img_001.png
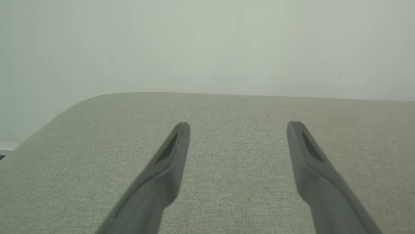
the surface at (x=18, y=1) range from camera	62 cm
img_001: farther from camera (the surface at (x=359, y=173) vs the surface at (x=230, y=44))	the surface at (x=230, y=44)
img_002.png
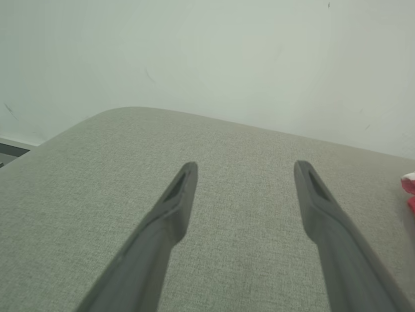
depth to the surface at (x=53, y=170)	32 cm
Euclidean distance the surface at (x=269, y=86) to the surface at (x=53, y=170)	48 cm
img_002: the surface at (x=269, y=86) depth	59 cm
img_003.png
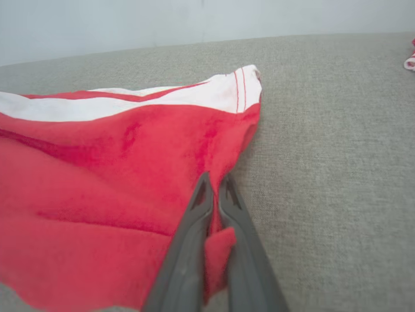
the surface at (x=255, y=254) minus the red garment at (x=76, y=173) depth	-9 cm
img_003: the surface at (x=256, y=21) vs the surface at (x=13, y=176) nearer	the surface at (x=13, y=176)
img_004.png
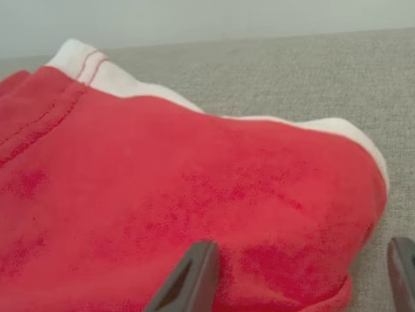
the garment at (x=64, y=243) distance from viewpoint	14 cm
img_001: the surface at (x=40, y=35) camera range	65 cm
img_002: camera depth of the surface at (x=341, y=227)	7 cm
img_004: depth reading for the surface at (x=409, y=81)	24 cm
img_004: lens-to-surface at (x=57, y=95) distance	18 cm
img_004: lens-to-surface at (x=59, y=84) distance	18 cm
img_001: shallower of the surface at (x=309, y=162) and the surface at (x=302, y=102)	the surface at (x=309, y=162)
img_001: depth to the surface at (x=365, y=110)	41 cm
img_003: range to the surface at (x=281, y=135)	15 cm
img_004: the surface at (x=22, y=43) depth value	62 cm
